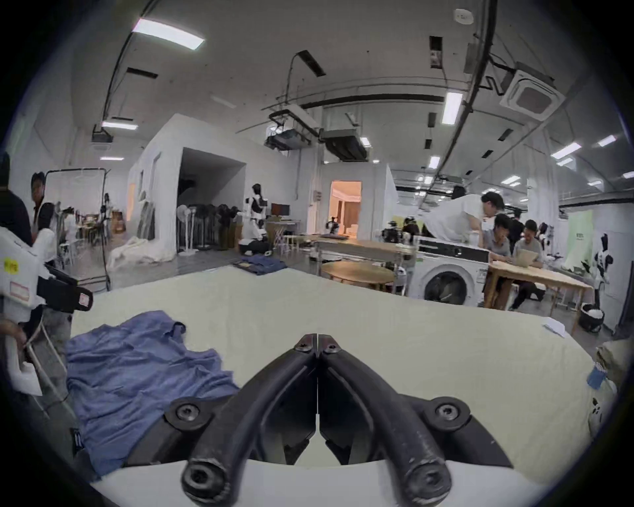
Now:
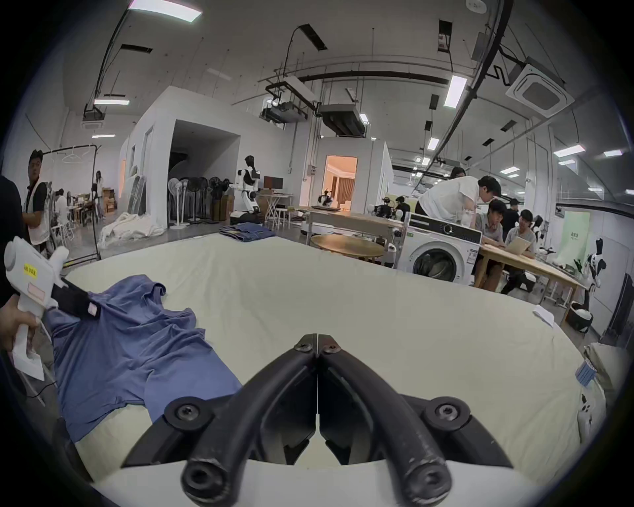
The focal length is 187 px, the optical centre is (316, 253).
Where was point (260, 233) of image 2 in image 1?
[272, 265]
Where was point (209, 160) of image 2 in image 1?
[216, 187]
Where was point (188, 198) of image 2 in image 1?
[196, 225]
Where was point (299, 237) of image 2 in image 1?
[309, 265]
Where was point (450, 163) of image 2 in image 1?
[452, 180]
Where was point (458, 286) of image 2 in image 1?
[466, 307]
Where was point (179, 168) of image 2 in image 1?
[187, 195]
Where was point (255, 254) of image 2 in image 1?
[270, 289]
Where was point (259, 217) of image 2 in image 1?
[267, 244]
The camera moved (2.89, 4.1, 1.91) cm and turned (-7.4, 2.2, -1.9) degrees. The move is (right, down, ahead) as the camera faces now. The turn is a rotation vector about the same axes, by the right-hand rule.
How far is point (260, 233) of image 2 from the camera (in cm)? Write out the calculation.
In image 1: (272, 265)
Lens distortion: small
Without the rotation = (272, 265) rotated by (7.4, -2.2, 1.9) degrees = (264, 239)
Parallax in y = 239 - 233 = 6 px, too small to triangulate
Estimated depth: about 101.6 cm
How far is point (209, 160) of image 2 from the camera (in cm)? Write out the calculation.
In image 1: (216, 187)
Lens distortion: too large to triangulate
Estimated depth: about 458.4 cm
